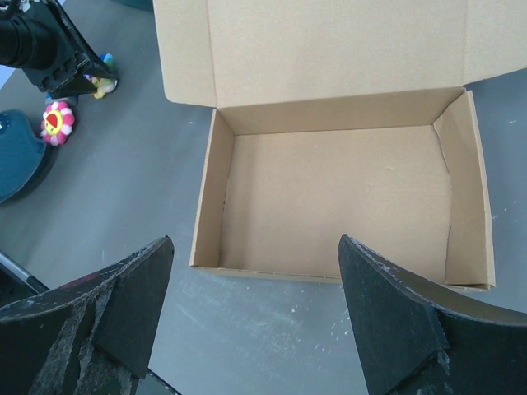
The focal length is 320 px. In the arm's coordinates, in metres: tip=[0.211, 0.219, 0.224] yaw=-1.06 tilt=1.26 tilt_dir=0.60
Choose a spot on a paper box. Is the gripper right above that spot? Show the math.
Paper box: at (344, 132)
Spot straight below the gripper: (309, 290)
Gap right in the picture ≈ 0.051 m
Gap up in the picture ≈ 0.181 m
Picture right, in the arm's axes = (cos(yaw), sin(yaw)) = (cos(-1.06), sin(-1.06)) = (0.489, -0.872)
Picture up, in the arm's axes = (-sin(yaw), cos(yaw)) = (0.872, 0.489)
Move = gap right * picture right + gap up * picture up = 0.051 * (0.489, -0.872) + 0.181 * (0.872, 0.489) = (0.183, 0.044) m
Target = tip + move = (0.211, 0.219) + (0.183, 0.044) = (0.394, 0.263) m
Length of the move = sqrt(0.183^2 + 0.044^2) = 0.188 m
Lined up (within 0.02 m)? 0.188 >= 0.02, so no
